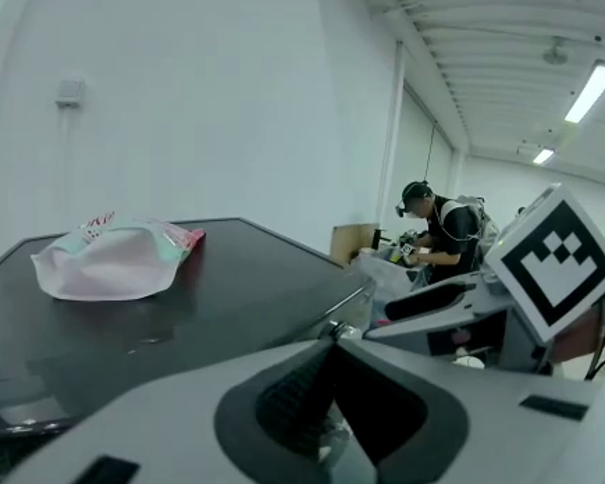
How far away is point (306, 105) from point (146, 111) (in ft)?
2.435

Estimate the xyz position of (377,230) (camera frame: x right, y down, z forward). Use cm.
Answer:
(62.1, -9.7, 165.8)

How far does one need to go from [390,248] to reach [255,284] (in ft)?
5.100

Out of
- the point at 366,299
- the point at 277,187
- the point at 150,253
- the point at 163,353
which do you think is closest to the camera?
the point at 163,353

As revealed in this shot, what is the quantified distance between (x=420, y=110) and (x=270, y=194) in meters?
2.573

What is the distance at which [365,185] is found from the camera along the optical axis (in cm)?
153.5

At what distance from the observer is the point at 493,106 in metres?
1.976

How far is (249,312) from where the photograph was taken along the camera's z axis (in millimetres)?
214

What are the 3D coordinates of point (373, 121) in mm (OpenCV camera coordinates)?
(524, -919, 1389)

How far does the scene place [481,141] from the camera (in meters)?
3.334

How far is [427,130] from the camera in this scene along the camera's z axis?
251.7 centimetres

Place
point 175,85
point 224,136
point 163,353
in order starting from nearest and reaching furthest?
point 163,353
point 175,85
point 224,136

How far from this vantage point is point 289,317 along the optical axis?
0.211 metres

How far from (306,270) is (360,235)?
4.532ft

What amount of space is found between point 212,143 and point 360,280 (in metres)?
0.780

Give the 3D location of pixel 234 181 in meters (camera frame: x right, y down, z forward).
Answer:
(-0.297, -0.258, 0.871)

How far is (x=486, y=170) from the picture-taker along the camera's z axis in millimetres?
3562

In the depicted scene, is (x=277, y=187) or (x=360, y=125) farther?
(x=360, y=125)

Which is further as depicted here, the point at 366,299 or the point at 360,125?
the point at 360,125

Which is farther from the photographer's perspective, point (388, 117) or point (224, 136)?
point (388, 117)

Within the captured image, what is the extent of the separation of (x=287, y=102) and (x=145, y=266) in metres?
0.992

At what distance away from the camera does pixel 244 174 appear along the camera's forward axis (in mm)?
889

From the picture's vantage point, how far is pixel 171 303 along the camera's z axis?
0.689 ft
